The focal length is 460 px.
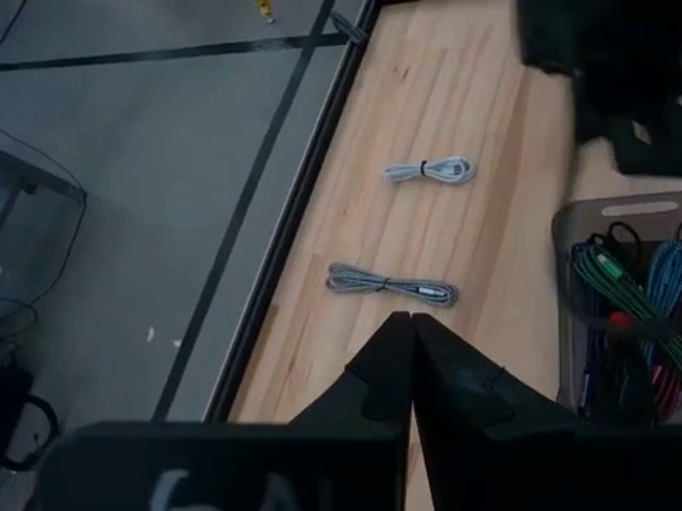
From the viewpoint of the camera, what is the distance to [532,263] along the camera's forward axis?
0.463 meters

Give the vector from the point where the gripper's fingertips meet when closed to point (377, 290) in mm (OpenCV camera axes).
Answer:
(25, 21, 431)

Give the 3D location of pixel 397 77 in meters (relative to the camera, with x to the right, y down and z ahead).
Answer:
(0.080, -0.252, 0.645)

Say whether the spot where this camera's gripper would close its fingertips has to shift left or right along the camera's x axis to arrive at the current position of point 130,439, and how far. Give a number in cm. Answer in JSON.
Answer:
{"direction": "left", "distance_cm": 3.5}

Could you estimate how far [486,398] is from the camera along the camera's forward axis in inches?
2.54

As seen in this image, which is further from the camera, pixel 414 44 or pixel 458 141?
pixel 414 44

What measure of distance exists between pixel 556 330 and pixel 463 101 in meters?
0.310

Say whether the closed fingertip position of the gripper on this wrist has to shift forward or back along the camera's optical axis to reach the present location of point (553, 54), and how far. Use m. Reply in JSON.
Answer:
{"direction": "forward", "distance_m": 0.135}

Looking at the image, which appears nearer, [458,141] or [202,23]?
[458,141]

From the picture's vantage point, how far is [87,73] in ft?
10.161

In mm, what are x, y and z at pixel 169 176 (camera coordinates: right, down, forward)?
(-820, -381, 2285)

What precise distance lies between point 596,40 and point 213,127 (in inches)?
86.62

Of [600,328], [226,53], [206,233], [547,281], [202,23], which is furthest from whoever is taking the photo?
[202,23]

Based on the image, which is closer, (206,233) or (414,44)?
(414,44)

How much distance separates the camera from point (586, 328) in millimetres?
407

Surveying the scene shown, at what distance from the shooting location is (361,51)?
696 millimetres

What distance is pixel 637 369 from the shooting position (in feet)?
1.152

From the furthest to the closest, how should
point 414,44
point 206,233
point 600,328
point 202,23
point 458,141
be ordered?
1. point 202,23
2. point 206,233
3. point 414,44
4. point 458,141
5. point 600,328

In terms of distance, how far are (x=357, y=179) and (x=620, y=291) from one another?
35.5cm

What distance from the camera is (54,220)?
265.8cm

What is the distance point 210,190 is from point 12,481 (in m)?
1.537

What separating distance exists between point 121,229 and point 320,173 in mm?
1970

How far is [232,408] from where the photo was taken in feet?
1.937

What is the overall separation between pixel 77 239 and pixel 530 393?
2.800 meters

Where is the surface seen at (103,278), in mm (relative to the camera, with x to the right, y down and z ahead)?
(-1127, 112, 2269)

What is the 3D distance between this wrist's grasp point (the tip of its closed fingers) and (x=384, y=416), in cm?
5.0

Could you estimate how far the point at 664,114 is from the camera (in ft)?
0.737
